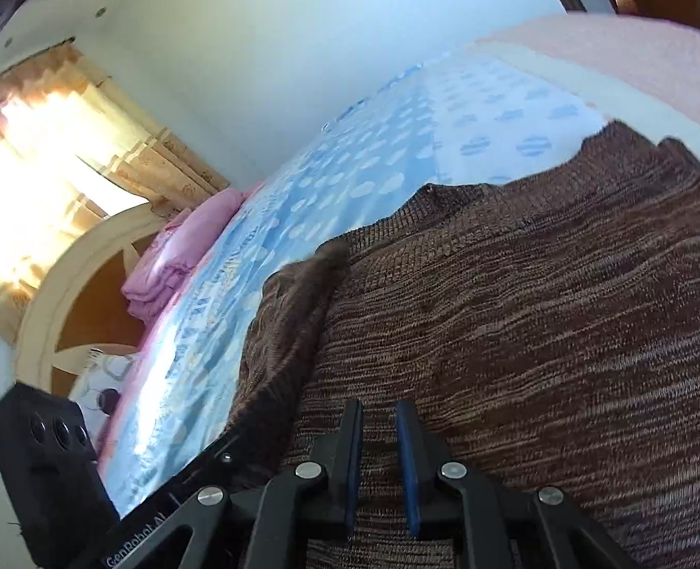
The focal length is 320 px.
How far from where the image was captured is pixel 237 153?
7.107 feet

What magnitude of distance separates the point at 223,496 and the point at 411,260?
15.6 centimetres

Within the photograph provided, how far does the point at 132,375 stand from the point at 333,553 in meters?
0.903

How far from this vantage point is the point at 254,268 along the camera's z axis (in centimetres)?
46.3

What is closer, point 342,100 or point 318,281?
point 318,281

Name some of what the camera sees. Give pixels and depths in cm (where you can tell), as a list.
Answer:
- sweater (555, 332): 10.1 cm
- rounded wooden headboard (60, 301)
- pink folded quilt (175, 259): 98.6 cm

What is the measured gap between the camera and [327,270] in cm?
22.2

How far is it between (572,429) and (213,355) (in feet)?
1.217

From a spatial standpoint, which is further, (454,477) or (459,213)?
(459,213)

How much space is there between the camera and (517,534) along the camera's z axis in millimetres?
50

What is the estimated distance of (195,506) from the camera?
0.181ft

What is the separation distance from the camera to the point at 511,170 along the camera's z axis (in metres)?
0.195

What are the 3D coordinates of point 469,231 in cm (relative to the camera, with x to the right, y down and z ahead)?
(6.4, -3.0, 16.5)

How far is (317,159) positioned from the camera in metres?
0.683

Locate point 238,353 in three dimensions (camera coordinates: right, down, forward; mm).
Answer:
(-119, 70, 319)

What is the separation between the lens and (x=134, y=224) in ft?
4.211

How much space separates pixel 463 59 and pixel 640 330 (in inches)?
31.86

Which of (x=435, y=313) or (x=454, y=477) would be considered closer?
(x=454, y=477)
